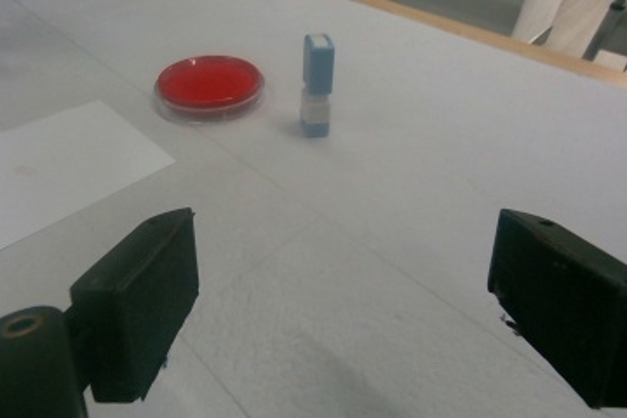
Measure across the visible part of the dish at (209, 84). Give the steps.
True size ≈ 7.7 cm
Opposite edges: (155, 86), (262, 86)
Size in the image = 262 − 155 = 107 px
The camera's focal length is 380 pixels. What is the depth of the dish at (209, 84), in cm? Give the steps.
Distance = focal length × true size / size in the image = 380 × 7.7 / 107 = 27.3 cm
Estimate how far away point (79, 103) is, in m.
0.28
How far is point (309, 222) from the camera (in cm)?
20.4
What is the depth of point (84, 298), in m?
0.06
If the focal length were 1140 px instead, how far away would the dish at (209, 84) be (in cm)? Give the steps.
Distance = focal length × true size / size in the image = 1140 × 7.7 / 107 = 82.0 cm
